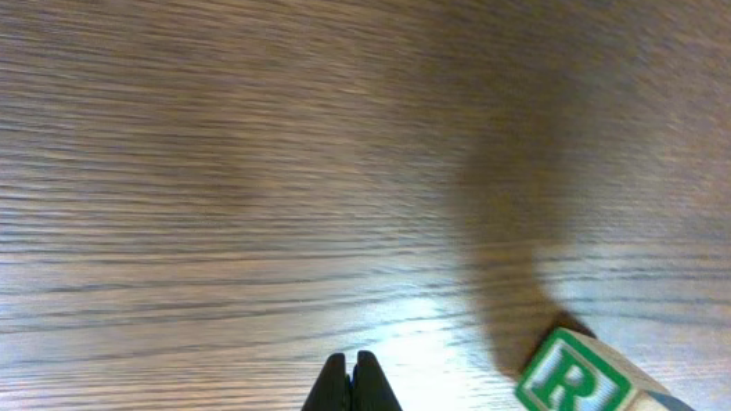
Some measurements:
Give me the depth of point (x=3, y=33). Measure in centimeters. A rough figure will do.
9 cm
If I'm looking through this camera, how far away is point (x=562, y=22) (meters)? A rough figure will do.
0.12 m
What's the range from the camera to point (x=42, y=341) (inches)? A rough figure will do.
4 in
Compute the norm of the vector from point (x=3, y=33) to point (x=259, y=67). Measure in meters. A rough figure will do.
0.05 m
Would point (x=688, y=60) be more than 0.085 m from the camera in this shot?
yes
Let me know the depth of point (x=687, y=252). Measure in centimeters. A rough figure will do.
17 cm
